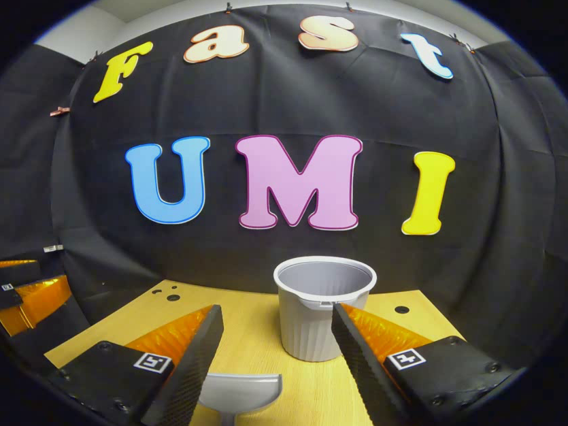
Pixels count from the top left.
I need the actual distance from the spot at pixel (184, 169) to the spot at pixel (319, 317), not the on-screen one. (Unit: centimetres) about 64.0 cm
Tell me how far into the scene the spot at pixel (87, 183) sits, measured from the camera. (Unit: centimetres) about 69.7 cm
Please identify which of the spot at pixel (226, 129) and the spot at pixel (218, 279) is nearest the camera. the spot at pixel (226, 129)
Say whether the spot at pixel (227, 72) sits closer to the lens than the spot at pixel (319, 317) does. True or false? false
So how far away from us is the spot at pixel (416, 143) in this picture (centimetres)? about 59.8 cm
Guess how far the spot at pixel (184, 169) is from the lens. (Unit: centimetres) about 66.8 cm
